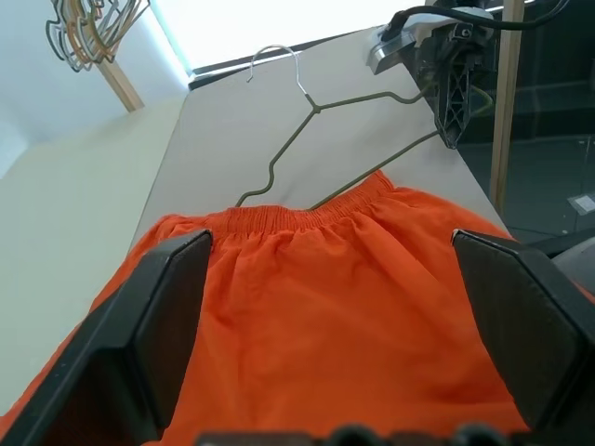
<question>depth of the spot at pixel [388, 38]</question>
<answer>34.0 cm</answer>
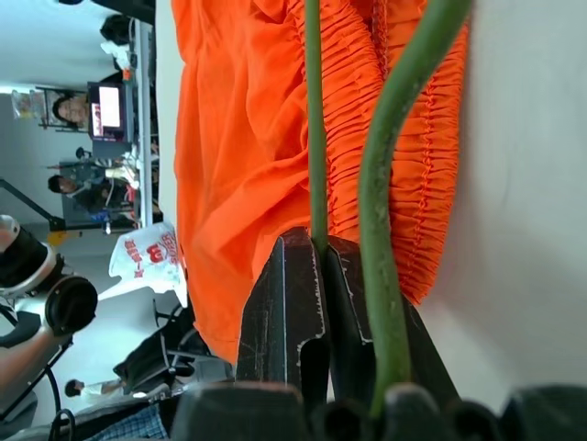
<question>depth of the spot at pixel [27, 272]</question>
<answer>35.3 cm</answer>
